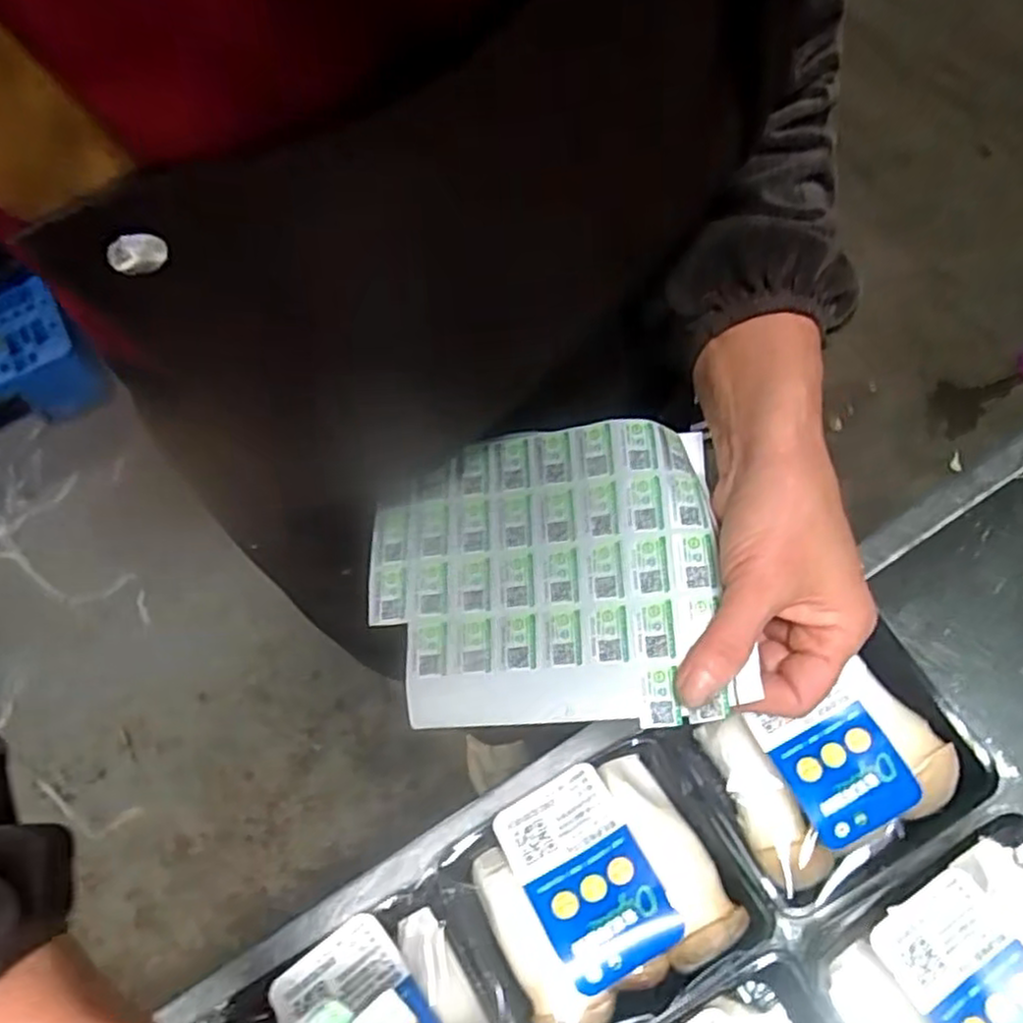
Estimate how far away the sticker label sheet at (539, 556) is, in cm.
32.9
